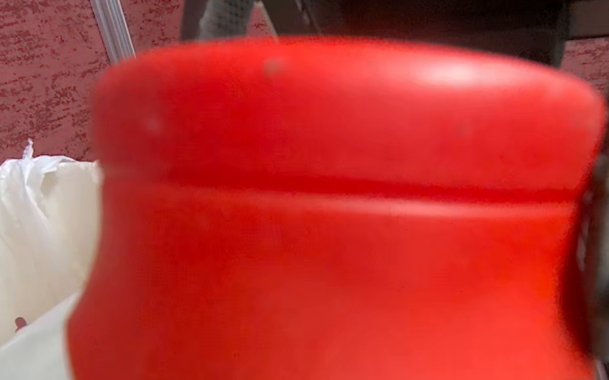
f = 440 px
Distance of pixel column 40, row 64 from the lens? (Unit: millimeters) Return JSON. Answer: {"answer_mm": 713}
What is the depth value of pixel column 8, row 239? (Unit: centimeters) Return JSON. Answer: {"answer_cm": 31.3}
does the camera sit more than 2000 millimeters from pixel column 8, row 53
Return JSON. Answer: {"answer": false}
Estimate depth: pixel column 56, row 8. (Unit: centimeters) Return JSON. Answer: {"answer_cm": 74.9}
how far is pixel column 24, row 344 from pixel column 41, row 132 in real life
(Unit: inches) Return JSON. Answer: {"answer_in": 25.9}
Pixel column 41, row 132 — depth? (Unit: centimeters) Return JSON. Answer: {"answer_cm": 70.0}
